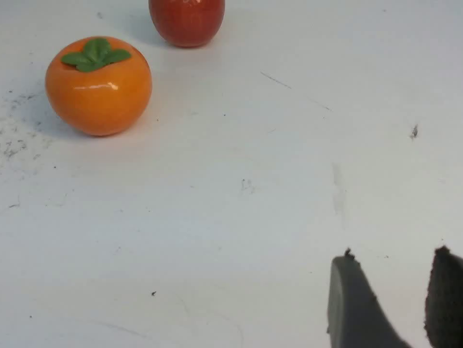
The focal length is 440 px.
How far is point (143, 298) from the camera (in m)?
0.253
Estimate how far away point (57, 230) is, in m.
0.292
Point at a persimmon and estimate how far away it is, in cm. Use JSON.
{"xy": [98, 87], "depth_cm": 32.7}
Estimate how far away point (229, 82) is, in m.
0.432
